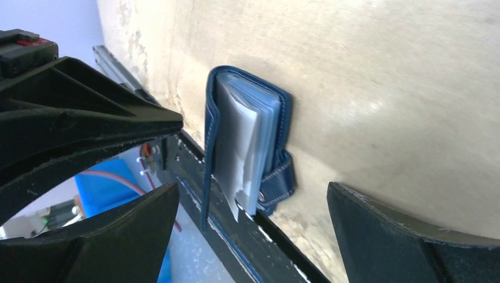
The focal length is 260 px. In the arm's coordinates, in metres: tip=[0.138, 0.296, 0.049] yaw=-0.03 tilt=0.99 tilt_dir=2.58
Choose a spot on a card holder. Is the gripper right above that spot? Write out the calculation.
Card holder: at (233, 85)
Going straight down, the gripper lands at: (301, 169)
Gap right in the picture ≈ -0.048 m
Gap up in the picture ≈ 0.052 m
Picture right, in the arm's axes = (cos(yaw), sin(yaw)) = (cos(-0.03), sin(-0.03)) = (1.000, -0.030)
Picture up, in the arm's axes = (-sin(yaw), cos(yaw)) = (0.030, 1.000)
Move = gap right × picture right + gap up × picture up = -0.048 × (1.000, -0.030) + 0.052 × (0.030, 1.000) = (-0.046, 0.053) m
New position = tip + move = (0.138, 0.296) + (-0.046, 0.053) = (0.092, 0.349) m
Length of the move = √((-0.046)² + 0.053²) = 0.070 m
Lined up (within 0.02 m)? 0.070 ≥ 0.02, so no
